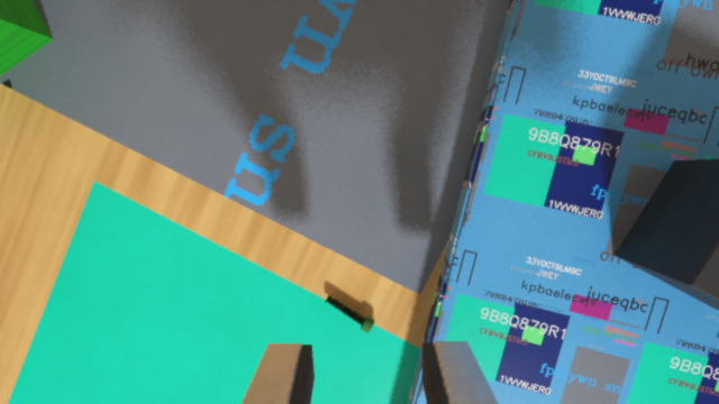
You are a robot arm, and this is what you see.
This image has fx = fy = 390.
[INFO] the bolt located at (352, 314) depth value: 123 mm
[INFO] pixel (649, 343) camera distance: 105 mm
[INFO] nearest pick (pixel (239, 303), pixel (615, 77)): Pixel (615, 77)
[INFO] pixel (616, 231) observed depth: 104 mm
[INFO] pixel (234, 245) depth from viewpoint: 129 mm
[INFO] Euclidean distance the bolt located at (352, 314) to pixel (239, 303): 39 mm
